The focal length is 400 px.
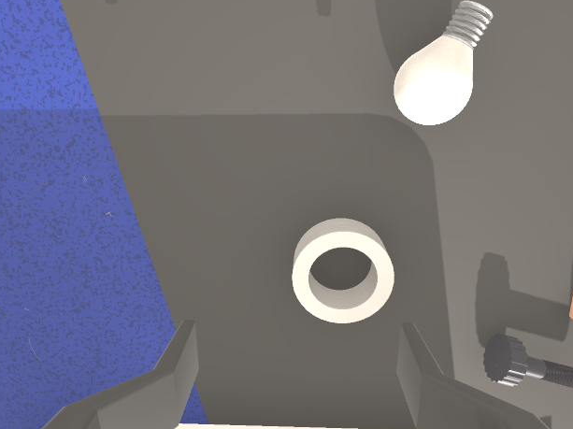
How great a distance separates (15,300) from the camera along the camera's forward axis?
8.77 inches

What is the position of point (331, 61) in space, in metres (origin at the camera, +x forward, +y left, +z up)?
(0.174, -0.020, 0.067)

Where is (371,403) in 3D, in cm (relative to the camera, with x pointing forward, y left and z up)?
(22.9, -4.9, -10.8)

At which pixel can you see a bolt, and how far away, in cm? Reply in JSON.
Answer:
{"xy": [515, 363], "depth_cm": 19.0}

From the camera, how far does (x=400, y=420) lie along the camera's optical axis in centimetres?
23.1

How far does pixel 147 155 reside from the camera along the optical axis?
19.2 cm

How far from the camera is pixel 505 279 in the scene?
20.1 cm

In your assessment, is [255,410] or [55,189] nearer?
[55,189]

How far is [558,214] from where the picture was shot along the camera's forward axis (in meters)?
0.189

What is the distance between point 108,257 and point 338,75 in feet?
0.486

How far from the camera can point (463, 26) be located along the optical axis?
0.150 metres

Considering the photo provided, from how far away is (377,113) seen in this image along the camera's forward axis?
0.180 m

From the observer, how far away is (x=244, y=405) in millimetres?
234

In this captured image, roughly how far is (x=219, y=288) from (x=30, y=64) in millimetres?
138

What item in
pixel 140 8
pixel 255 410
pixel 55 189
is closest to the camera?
pixel 140 8

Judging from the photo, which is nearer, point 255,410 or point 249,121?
point 249,121

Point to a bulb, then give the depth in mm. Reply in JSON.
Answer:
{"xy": [442, 69], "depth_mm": 146}

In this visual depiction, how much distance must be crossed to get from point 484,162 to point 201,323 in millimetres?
165

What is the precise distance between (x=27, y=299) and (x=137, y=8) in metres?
0.164
